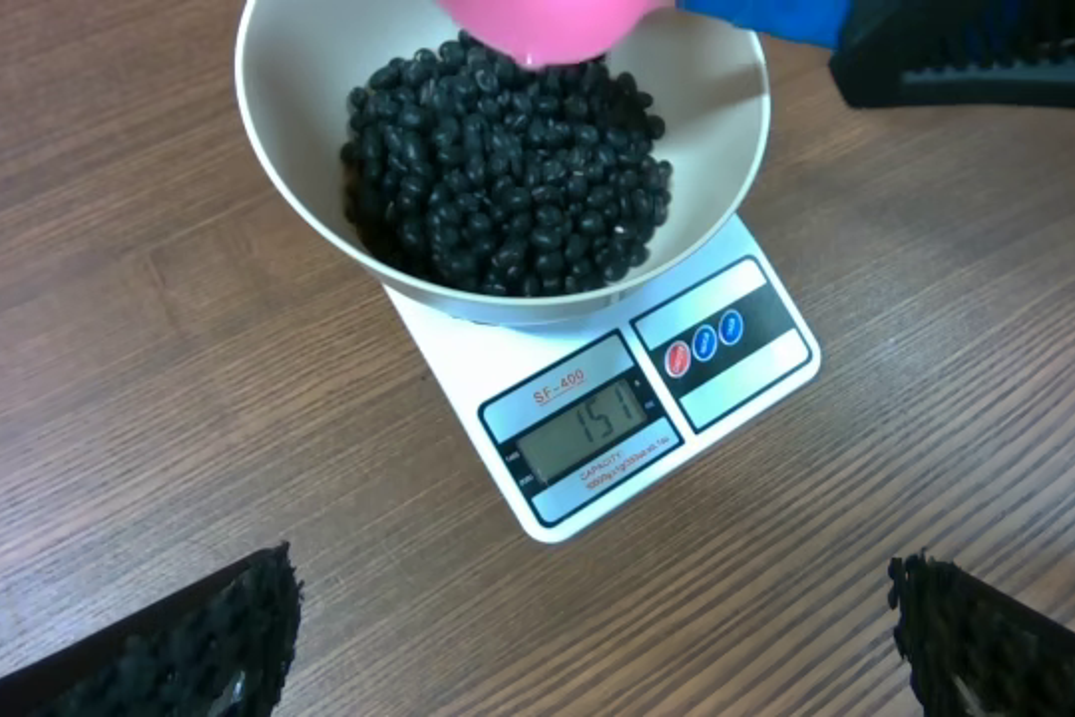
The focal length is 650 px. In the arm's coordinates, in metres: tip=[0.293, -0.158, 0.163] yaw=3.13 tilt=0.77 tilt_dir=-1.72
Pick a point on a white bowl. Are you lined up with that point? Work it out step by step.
White bowl: pixel (313, 46)
Spot straight below the gripper: (552, 571)
Gap right in the picture ≈ -0.095 m
Gap up in the picture ≈ 0.176 m
Picture right, in the arm's axes = (cos(yaw), sin(yaw)) = (cos(3.13), sin(3.13)) = (-1.000, 0.012)
Picture up, in the arm's axes = (-sin(yaw), cos(yaw)) = (-0.012, -1.000)
Move = gap right × picture right + gap up × picture up = -0.095 × (-1.000, 0.012) + 0.176 × (-0.012, -1.000) = (0.093, -0.177) m
New position = tip + move = (0.293, -0.158) + (0.093, -0.177) = (0.386, -0.335) m
Length of the move = √(0.093² + (-0.177)²) = 0.200 m
Lined up (within 0.02 m)? 0.200 ≥ 0.02, so no
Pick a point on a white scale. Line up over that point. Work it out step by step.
White scale: pixel (596, 397)
Spot straight below the gripper: (552, 571)
Gap right in the picture ≈ 0.015 m
Gap up in the picture ≈ 0.068 m
Picture right, in the arm's axes = (cos(yaw), sin(yaw)) = (cos(3.13), sin(3.13)) = (-1.000, 0.012)
Picture up, in the arm's axes = (-sin(yaw), cos(yaw)) = (-0.012, -1.000)
Move = gap right × picture right + gap up × picture up = 0.015 × (-1.000, 0.012) + 0.068 × (-0.012, -1.000) = (-0.016, -0.068) m
New position = tip + move = (0.293, -0.158) + (-0.016, -0.068) = (0.277, -0.226) m
Length of the move = √((-0.016)² + (-0.068)²) = 0.070 m
Lined up before the move (within 0.02 m)? 0.070 ≥ 0.02, so no
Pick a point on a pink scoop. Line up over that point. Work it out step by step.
Pink scoop: pixel (546, 30)
Spot straight below the gripper: (552, 571)
Gap right in the picture ≈ -0.014 m
Gap up in the picture ≈ 0.151 m
Picture right, in the arm's axes = (cos(yaw), sin(yaw)) = (cos(3.13), sin(3.13)) = (-1.000, 0.012)
Picture up, in the arm's axes = (-sin(yaw), cos(yaw)) = (-0.012, -1.000)
Move = gap right × picture right + gap up × picture up = -0.014 × (-1.000, 0.012) + 0.151 × (-0.012, -1.000) = (0.012, -0.151) m
New position = tip + move = (0.293, -0.158) + (0.012, -0.151) = (0.305, -0.309) m
Length of the move = √(0.012² + (-0.151)²) = 0.151 m
Lined up before the move (within 0.02 m)? 0.151 ≥ 0.02, so no
